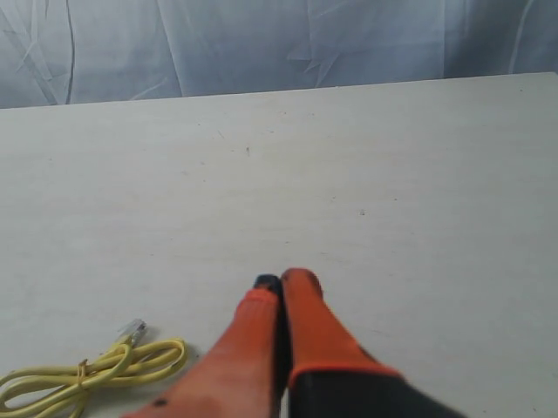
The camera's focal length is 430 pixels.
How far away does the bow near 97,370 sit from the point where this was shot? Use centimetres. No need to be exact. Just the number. 28
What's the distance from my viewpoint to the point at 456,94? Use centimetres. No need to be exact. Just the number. 60
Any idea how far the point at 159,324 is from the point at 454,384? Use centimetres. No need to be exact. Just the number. 21
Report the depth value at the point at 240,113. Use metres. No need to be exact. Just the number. 0.62
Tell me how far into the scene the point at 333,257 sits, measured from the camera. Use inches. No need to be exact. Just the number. 15
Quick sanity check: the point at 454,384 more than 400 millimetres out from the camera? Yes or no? no
